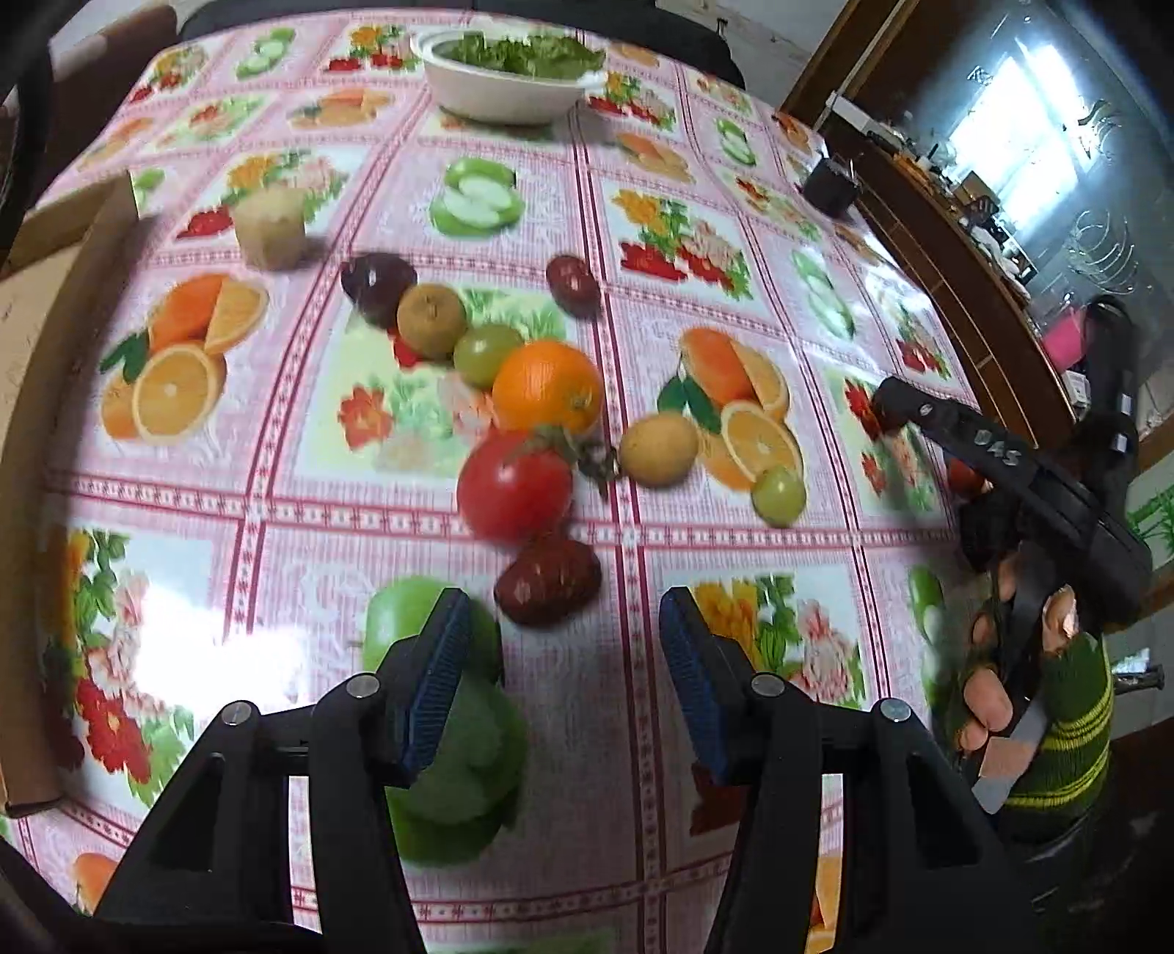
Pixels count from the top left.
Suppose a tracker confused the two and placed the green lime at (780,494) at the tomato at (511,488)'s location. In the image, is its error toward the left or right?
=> Left.
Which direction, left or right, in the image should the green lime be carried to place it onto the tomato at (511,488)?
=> Left.
